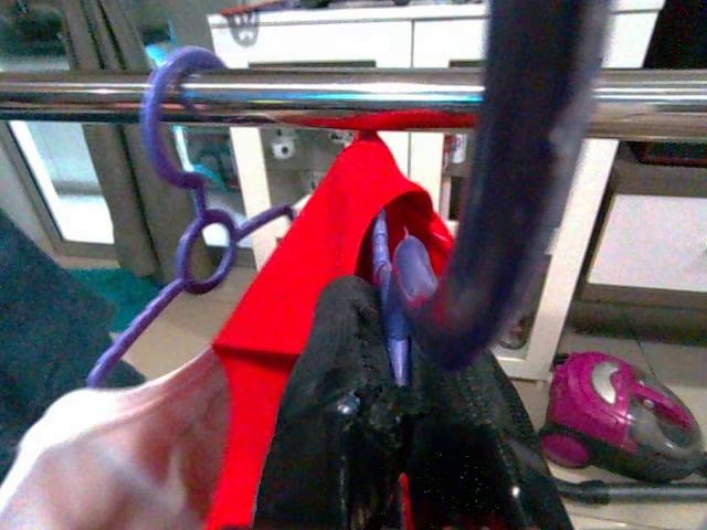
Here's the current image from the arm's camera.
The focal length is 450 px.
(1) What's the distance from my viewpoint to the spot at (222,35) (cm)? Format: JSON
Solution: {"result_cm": 77}
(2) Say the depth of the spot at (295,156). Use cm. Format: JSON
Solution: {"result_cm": 91}
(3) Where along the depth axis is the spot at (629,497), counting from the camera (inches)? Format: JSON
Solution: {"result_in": 35}
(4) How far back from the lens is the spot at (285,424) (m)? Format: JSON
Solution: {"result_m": 0.06}
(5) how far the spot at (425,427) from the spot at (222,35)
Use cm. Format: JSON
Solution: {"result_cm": 85}
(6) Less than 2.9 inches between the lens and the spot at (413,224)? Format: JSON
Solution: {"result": false}
